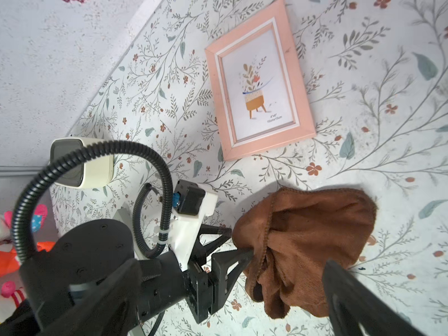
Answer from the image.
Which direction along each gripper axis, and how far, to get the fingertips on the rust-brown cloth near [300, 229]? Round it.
Right by 0.09 m, then down by 0.09 m, then forward by 0.13 m

